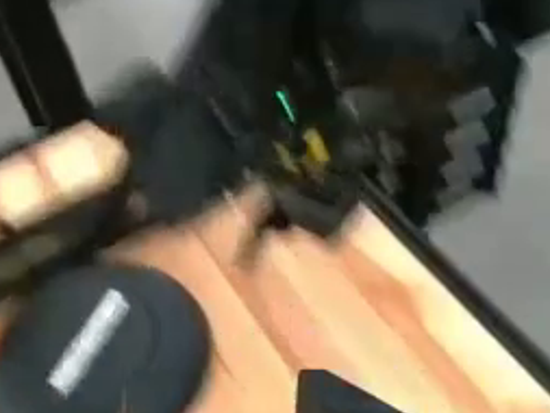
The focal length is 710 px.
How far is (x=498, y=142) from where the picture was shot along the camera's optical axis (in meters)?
0.815

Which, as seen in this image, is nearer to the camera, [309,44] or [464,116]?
[309,44]

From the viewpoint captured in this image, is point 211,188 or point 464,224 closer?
point 211,188

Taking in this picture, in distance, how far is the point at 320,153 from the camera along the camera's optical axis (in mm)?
446

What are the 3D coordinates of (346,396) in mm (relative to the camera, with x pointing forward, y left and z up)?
(93, -9, -25)

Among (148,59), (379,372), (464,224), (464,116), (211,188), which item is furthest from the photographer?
(148,59)

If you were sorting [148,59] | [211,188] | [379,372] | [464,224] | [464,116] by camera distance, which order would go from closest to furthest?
[211,188] < [379,372] < [464,116] < [464,224] < [148,59]

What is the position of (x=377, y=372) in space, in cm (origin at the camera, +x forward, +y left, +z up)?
(53.9, -7.5, -12.6)

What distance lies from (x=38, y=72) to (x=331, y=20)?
2.749ft

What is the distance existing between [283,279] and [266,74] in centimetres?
24.2

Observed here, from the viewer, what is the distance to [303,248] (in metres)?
0.630

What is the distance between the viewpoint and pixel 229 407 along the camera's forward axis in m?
0.526

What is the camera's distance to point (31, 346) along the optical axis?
0.565 meters

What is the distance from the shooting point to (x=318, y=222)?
436 millimetres

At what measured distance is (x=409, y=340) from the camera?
1.828 feet

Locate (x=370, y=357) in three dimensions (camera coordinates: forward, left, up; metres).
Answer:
(0.548, -0.071, -0.116)

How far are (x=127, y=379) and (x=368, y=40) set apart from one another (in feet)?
1.008

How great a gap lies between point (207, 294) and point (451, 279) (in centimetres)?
19.8

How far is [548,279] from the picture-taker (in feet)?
4.923

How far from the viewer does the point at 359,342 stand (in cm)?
55.9

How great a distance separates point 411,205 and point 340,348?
1.012 feet

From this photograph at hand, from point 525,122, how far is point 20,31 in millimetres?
1239

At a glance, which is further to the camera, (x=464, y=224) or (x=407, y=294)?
(x=464, y=224)
